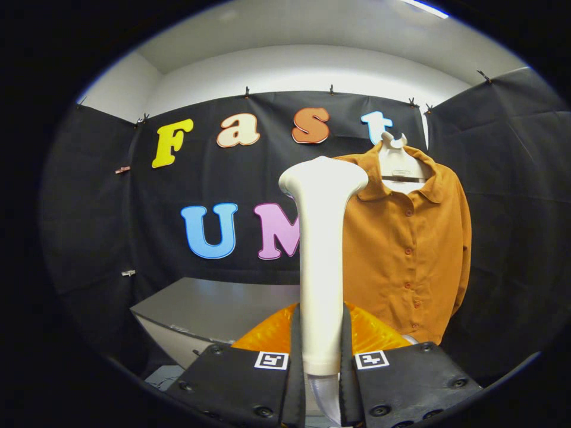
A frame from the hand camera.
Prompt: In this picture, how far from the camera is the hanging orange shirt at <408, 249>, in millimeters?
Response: Depth: 375 mm.

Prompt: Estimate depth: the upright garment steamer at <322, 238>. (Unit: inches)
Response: It's 5.2 in away.

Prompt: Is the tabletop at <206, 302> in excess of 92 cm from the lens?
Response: No.

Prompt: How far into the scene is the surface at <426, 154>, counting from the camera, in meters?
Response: I'd say 0.945 m.

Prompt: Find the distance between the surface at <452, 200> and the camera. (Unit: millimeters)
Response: The camera is 363 mm from the surface at <452, 200>.

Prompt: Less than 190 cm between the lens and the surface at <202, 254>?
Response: Yes.

